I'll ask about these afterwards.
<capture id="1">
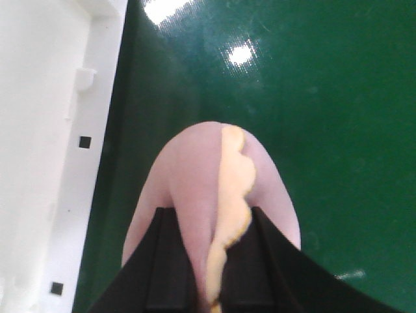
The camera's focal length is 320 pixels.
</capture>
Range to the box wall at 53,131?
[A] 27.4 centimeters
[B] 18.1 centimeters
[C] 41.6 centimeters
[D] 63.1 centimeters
[B] 18.1 centimeters

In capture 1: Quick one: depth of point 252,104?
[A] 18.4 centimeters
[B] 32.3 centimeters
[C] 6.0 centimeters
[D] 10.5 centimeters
[A] 18.4 centimeters

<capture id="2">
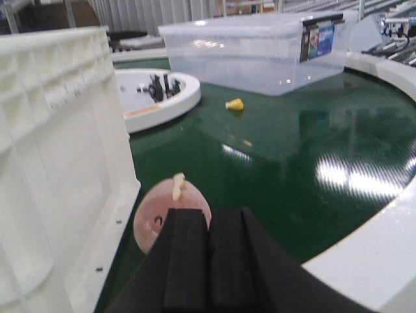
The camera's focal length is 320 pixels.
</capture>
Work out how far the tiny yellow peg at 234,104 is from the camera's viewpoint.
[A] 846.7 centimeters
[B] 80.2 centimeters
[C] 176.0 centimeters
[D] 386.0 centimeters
[B] 80.2 centimeters

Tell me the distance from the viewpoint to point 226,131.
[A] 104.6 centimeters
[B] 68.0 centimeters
[B] 68.0 centimeters

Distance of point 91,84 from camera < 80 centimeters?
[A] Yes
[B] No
[A] Yes

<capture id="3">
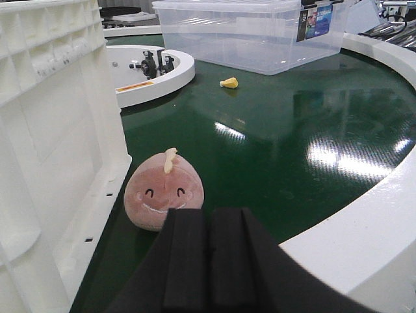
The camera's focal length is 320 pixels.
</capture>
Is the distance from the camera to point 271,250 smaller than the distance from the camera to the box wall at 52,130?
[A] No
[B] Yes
[B] Yes

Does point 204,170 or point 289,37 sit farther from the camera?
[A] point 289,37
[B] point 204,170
[A] point 289,37

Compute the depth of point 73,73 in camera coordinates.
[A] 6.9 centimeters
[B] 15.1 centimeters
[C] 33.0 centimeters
[C] 33.0 centimeters

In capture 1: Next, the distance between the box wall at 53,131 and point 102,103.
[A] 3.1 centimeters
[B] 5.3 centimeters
[A] 3.1 centimeters

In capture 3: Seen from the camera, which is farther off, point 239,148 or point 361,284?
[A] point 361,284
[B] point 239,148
[B] point 239,148

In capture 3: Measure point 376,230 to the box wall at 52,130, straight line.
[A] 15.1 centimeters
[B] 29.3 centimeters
[B] 29.3 centimeters

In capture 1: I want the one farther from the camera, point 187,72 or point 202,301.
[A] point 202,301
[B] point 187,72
[B] point 187,72

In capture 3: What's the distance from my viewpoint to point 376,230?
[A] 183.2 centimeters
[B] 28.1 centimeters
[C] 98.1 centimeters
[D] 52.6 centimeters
[B] 28.1 centimeters

